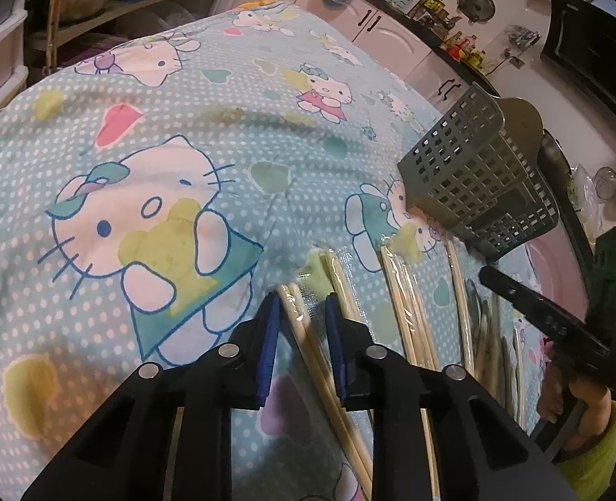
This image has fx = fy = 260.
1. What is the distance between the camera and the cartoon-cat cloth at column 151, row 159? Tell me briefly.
That's 111 mm.
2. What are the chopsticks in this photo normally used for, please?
Picking up and eating food.
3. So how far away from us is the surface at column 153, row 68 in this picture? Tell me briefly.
132 mm, roughly.
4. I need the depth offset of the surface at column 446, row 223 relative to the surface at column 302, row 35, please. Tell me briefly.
-75 mm.
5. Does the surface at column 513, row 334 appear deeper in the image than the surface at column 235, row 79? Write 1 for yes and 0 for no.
1
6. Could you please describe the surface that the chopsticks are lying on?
They are lying on a light blue cloth printed with white cartoon cats and hearts.
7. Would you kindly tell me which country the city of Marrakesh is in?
Marrakesh is in Morocco.
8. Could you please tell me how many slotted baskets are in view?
There is one slotted basket in view.
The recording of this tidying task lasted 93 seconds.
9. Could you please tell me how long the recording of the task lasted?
93 seconds.
